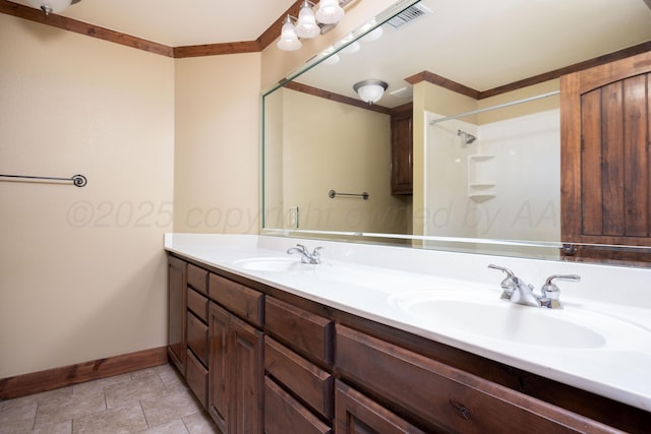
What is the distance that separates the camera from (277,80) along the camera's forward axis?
214cm

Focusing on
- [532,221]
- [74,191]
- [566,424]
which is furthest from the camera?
[74,191]

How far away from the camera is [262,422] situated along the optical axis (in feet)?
3.67

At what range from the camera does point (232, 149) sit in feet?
7.59

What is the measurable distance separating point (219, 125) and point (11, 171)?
1.18 meters

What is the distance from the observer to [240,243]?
2.28 meters

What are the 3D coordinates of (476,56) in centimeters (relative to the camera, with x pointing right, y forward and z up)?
(53, 119, 57)

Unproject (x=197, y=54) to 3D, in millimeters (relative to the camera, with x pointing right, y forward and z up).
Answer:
(-891, 2346, 1135)

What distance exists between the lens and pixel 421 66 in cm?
135

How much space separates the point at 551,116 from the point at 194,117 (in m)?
2.11

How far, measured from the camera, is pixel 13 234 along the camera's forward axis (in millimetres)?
1895

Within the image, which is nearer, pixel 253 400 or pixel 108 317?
pixel 253 400

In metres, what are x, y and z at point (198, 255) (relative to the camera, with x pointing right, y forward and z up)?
(-0.66, 1.76, -0.20)

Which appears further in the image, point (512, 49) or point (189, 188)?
point (189, 188)

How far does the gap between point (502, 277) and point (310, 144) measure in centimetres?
130

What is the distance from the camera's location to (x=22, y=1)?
1.87 m

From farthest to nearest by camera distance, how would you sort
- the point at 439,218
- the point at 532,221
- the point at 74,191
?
the point at 74,191
the point at 439,218
the point at 532,221

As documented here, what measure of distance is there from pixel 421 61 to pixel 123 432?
2113mm

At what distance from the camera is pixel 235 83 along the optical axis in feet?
7.66

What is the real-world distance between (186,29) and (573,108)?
217 cm

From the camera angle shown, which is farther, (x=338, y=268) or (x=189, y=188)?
(x=189, y=188)

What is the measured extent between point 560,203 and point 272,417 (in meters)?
1.09

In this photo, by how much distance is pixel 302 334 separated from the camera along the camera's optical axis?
93 centimetres
